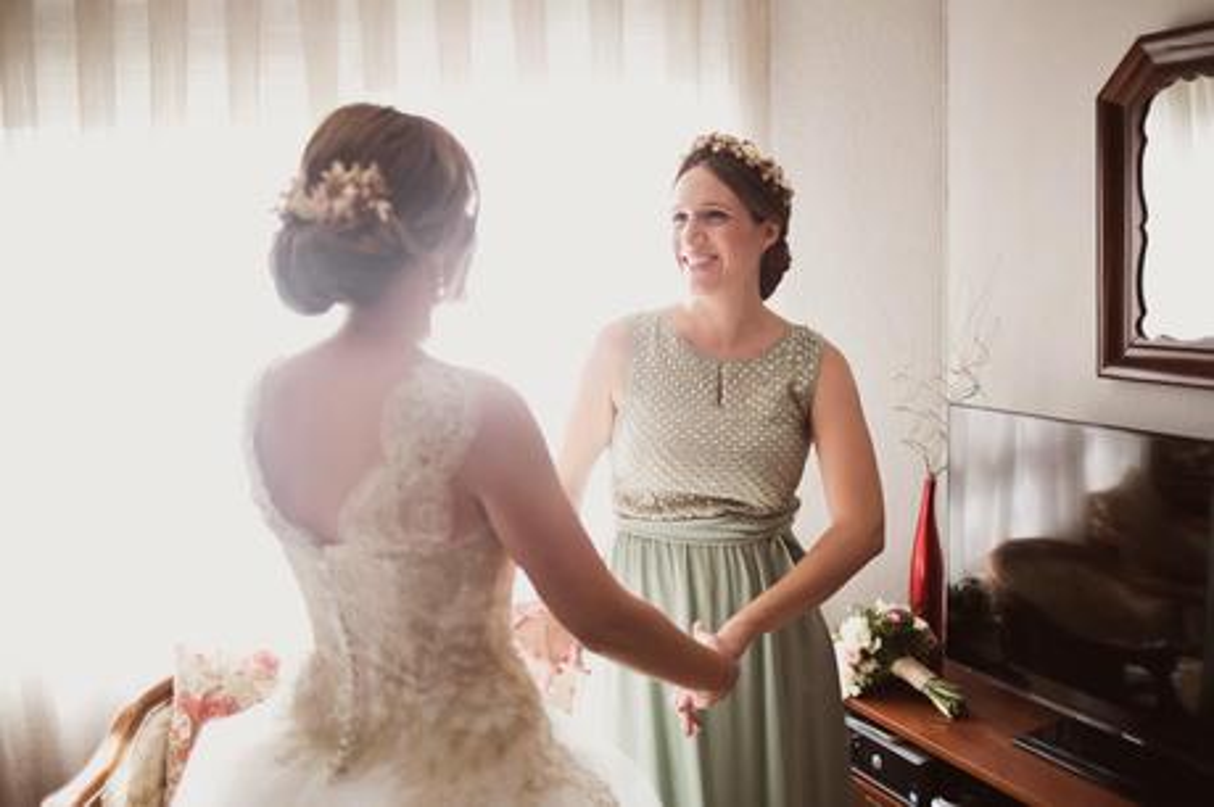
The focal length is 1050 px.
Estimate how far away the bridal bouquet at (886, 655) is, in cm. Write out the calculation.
Edge pixels: (840, 690), (960, 691)
Real size ≈ 28.5 cm
Apparent size = √((960 − 840)² + (691 − 690)²) = 120 px
Distance = focal length × real size / apparent size = 1050 × 28.5 / 120 = 249.4 cm
